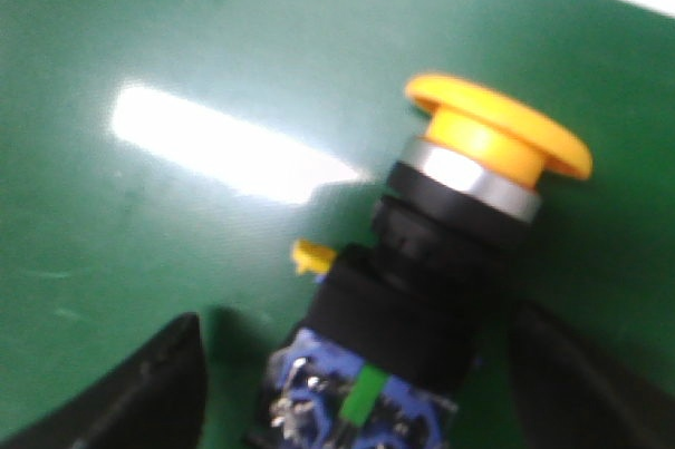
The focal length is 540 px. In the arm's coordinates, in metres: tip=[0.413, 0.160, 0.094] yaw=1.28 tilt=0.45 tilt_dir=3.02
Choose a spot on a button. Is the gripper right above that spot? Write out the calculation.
Button: at (447, 269)
Spot straight below the gripper: (364, 350)
Error right in the picture ~ 0.017 m
Error up in the picture ~ 0.018 m
Picture right, in the arm's axes = (cos(yaw), sin(yaw)) = (cos(1.28), sin(1.28)) = (0.287, 0.958)
Picture up, in the arm's axes = (-sin(yaw), cos(yaw)) = (-0.958, 0.287)
Move = error right * picture right + error up * picture up = 0.017 * (0.287, 0.958) + 0.018 * (-0.958, 0.287) = (-0.012, 0.021) m
Target = tip + move = (0.413, 0.160) + (-0.012, 0.021) = (0.401, 0.181) m
Length of the move = sqrt((-0.012)**2 + 0.021**2) = 0.024 m
Lined up (within 0.02 m)? 0.024 >= 0.02, so no
